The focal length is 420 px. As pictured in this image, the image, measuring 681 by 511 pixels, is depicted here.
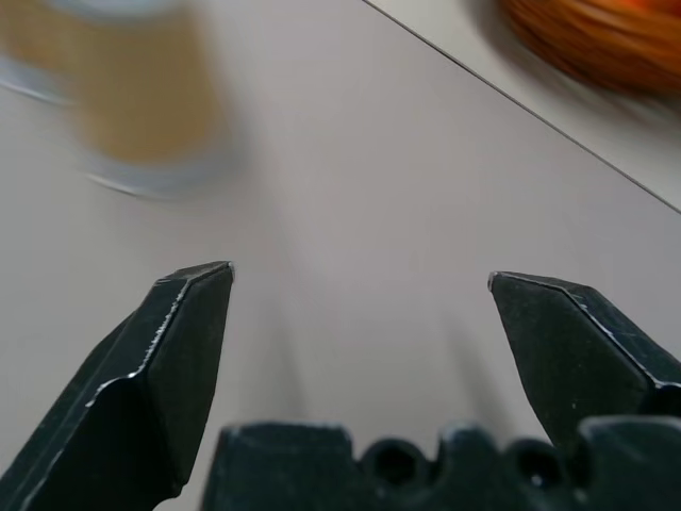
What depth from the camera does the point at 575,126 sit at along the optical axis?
0.27 m

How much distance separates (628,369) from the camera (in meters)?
0.06

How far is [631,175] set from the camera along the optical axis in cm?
25.4

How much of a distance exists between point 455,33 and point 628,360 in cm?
30.1

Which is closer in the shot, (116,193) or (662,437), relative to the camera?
(662,437)

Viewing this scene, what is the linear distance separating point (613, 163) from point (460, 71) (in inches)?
4.45

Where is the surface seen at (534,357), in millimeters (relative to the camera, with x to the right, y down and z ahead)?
(40, 21, 84)

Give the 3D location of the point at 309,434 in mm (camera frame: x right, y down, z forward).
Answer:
(-3, 23, 54)

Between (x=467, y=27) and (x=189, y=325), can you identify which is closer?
(x=189, y=325)

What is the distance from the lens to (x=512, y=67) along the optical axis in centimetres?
29.0

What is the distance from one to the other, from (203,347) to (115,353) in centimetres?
1.9

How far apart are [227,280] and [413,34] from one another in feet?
0.88

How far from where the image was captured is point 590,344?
2.68 inches

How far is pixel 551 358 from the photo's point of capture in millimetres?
78

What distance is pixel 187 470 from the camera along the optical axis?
0.07m

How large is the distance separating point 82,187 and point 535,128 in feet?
0.84

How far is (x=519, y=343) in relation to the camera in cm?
9.1

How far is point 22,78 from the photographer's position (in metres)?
0.20

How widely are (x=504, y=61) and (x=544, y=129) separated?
0.212 feet

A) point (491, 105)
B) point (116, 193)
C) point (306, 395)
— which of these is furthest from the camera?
point (491, 105)

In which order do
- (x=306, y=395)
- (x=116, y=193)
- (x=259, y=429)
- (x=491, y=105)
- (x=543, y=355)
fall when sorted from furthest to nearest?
(x=491, y=105) > (x=116, y=193) > (x=306, y=395) > (x=543, y=355) > (x=259, y=429)

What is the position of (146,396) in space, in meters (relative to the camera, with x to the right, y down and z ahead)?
(-0.026, 0.020, 0.058)

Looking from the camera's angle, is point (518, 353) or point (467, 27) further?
point (467, 27)
